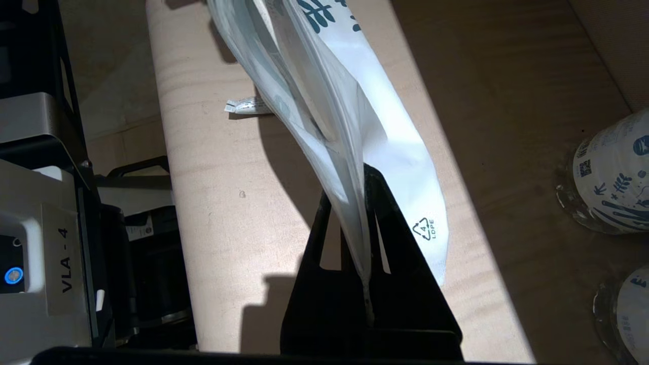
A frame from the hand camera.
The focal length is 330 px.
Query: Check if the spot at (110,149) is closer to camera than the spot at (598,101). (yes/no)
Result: No.
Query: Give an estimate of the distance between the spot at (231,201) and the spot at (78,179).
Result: 243 millimeters.
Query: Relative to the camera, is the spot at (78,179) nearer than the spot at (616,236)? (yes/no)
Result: No.
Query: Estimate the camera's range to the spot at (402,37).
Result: 268 millimeters.
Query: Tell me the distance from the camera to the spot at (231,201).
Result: 229 millimeters.
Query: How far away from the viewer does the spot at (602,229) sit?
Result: 216 millimeters.
